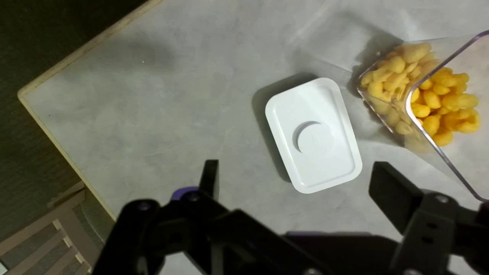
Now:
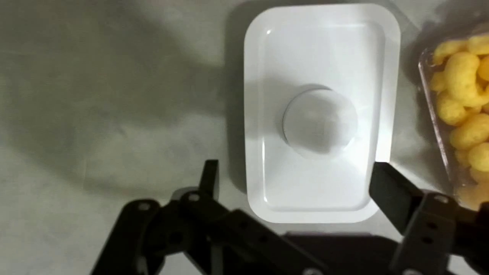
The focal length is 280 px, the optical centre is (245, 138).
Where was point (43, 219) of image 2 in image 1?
hidden
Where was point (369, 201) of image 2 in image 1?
[354, 167]
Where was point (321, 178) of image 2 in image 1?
[325, 163]
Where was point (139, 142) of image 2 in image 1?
[227, 174]
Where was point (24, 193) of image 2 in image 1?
hidden
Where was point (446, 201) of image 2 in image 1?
on the gripper
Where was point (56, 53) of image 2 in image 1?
[173, 145]
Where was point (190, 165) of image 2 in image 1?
[257, 177]
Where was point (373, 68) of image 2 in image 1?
[331, 105]
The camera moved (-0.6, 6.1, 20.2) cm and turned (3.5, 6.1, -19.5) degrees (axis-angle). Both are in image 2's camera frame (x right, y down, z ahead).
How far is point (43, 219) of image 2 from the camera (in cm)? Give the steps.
Same point in image 1: hidden, so can't triangulate
Depth by eye ≈ 26.7 cm
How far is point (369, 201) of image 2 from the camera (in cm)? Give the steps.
Same point in image 1: (354, 167)
Lens distortion: small
Corrected for the turn = (354, 167) rotated by (-3.5, -6.1, 19.5) degrees = (304, 212)
Disparity in x = 304 - 369 = -65 px
Pixels from centre = 304 - 245 = 59 px
Depth = (focal length × move right - pixels from centre × move ahead) / disparity = (280 × (-0.6) - 59 × 20.2) / (-65) = (-168 - 1191.8) / (-65) = -1359.8 / (-65) = 20.9 cm
